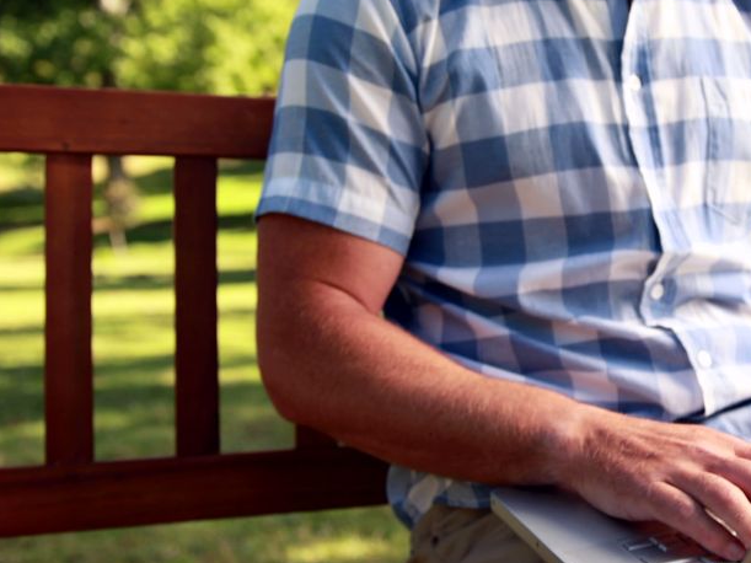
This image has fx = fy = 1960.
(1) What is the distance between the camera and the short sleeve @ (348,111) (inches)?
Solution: Seen from the camera, the short sleeve @ (348,111) lies at a depth of 65.6 inches.
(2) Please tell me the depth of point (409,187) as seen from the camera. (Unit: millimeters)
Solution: Relative to the camera, point (409,187) sits at a depth of 1700 millimeters.
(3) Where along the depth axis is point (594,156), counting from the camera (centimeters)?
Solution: The distance from the camera to point (594,156) is 174.3 centimeters.
